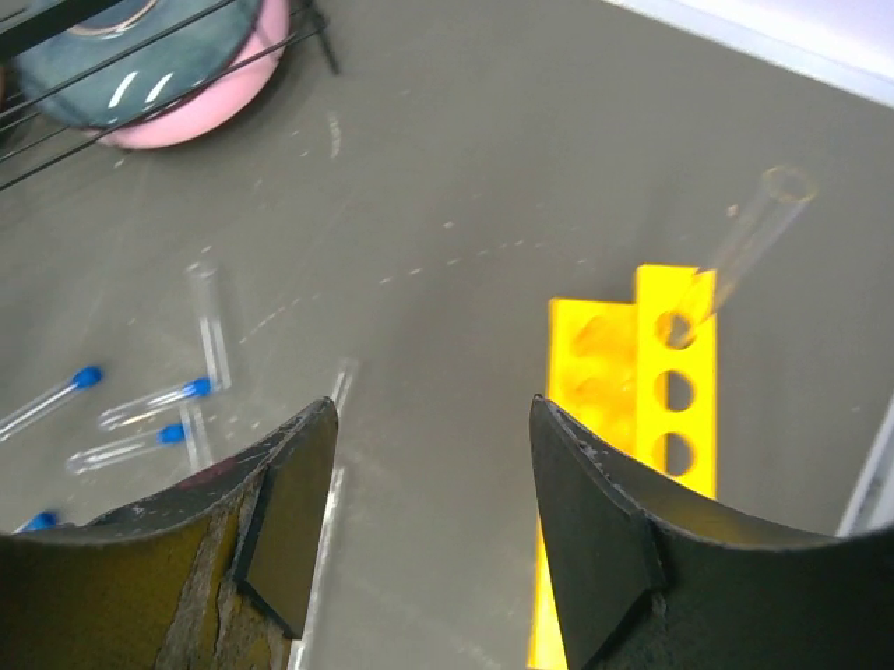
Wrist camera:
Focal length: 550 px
What's the left-right separation from the fingertips to the yellow holed rack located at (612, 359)? Use m. Answer: right by 0.112 m
In the direction the fingers point, how far is the yellow holed rack ahead of the jaws? Use m. Answer: about 0.138 m
